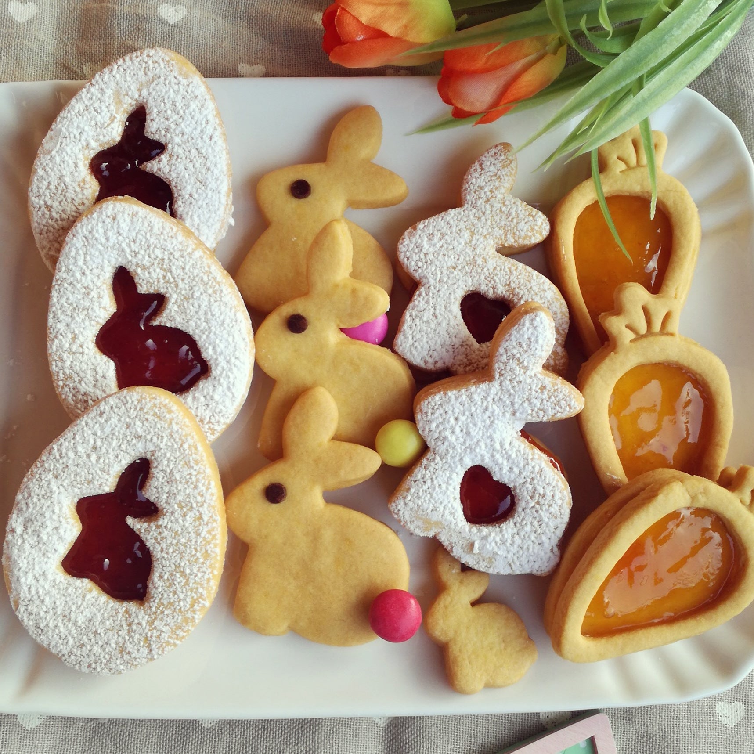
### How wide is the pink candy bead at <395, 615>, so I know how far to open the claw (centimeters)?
1.5 centimeters.

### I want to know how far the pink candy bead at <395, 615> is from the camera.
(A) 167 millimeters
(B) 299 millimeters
B

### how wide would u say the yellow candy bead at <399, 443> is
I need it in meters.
0.014 meters.

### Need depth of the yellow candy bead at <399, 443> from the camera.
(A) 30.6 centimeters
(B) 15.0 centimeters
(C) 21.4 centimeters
A

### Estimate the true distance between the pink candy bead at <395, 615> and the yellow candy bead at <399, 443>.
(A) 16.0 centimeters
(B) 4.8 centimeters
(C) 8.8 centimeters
B

